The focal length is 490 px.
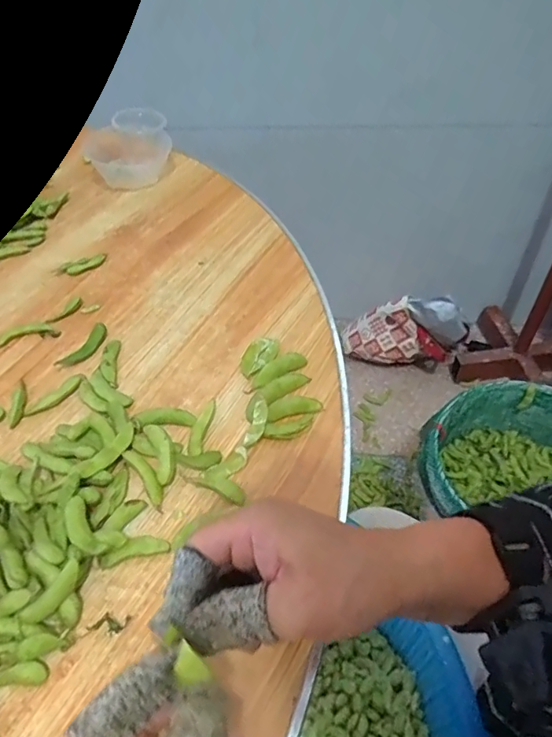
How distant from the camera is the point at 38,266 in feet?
1.768

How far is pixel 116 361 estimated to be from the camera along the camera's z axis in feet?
1.419

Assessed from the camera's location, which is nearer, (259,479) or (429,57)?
(259,479)

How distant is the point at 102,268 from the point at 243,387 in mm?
235

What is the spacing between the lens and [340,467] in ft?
1.161

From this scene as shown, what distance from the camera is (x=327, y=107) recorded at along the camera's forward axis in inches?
59.18

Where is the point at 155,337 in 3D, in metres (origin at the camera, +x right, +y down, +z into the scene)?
(-0.111, -0.029, 0.455)

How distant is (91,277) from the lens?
20.45 inches

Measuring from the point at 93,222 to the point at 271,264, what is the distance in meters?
0.240

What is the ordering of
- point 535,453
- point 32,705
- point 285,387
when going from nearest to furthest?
1. point 32,705
2. point 285,387
3. point 535,453

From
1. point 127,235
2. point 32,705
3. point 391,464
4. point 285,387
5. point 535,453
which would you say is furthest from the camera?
point 391,464

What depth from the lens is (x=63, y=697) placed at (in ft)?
0.904

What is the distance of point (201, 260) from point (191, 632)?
0.389 metres

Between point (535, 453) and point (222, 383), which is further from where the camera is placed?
point (535, 453)

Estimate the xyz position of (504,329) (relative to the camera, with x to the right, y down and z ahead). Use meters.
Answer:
(0.638, -0.109, 1.380)

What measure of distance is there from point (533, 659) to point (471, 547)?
5.0 centimetres

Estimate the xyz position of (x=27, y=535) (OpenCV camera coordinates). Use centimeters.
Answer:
(-15.9, 10.7, 31.6)

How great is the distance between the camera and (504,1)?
2.188 ft

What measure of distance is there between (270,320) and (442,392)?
101.1cm

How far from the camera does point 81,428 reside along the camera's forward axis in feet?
1.228

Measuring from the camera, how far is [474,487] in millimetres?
851

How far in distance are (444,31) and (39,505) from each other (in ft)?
3.253

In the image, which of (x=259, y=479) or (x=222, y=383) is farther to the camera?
(x=222, y=383)
